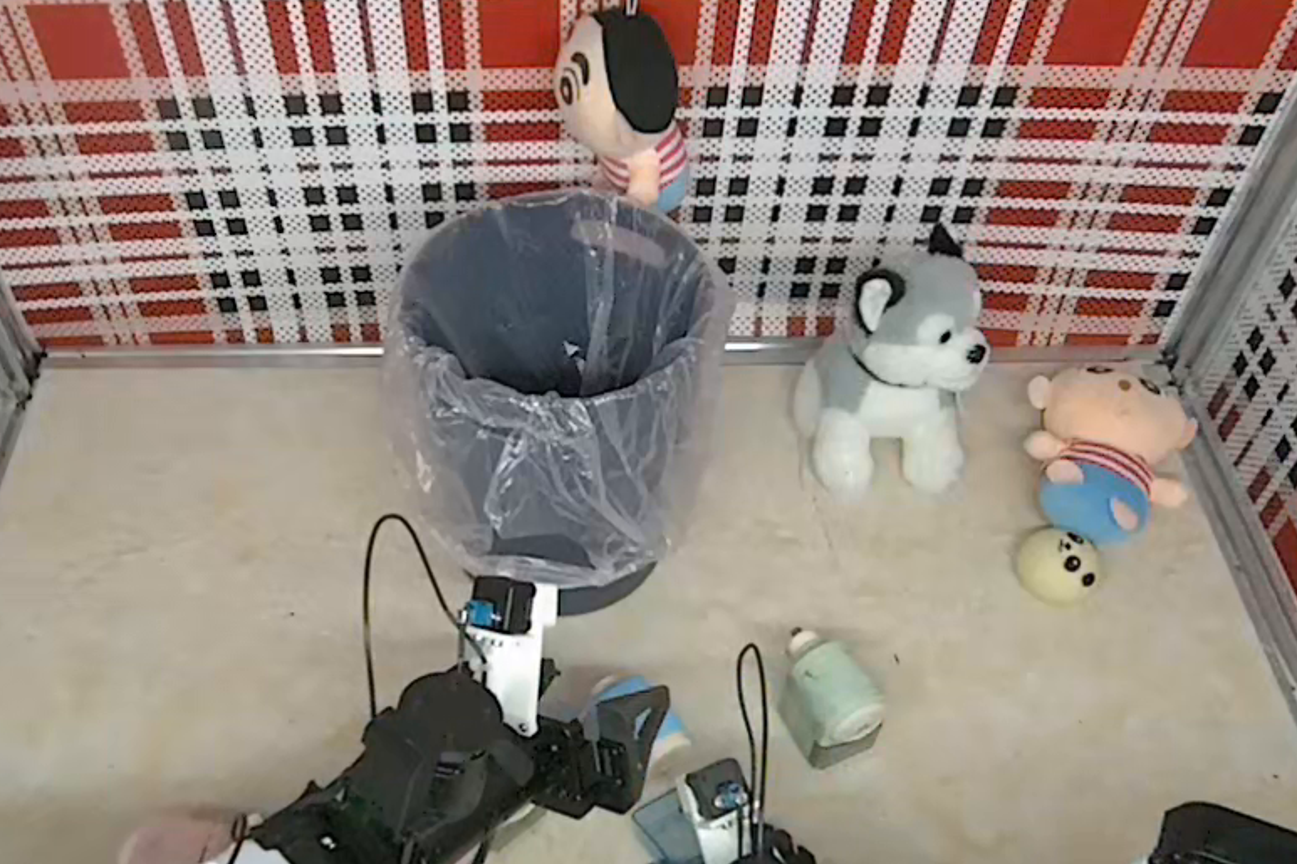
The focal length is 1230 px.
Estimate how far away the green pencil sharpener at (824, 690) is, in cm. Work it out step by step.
Edges: (793, 628), (855, 751)
Real size ≈ 10.1 cm
Apparent size = √((855 − 793)² + (751 − 628)²) = 138 px
Distance = focal length × real size / apparent size = 1230 × 10.1 / 138 = 90.0 cm
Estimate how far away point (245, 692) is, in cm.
101.1
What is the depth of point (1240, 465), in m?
1.203
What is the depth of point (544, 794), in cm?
75.0
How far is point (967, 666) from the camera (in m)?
1.021
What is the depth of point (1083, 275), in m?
1.218
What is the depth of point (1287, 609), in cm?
110.5
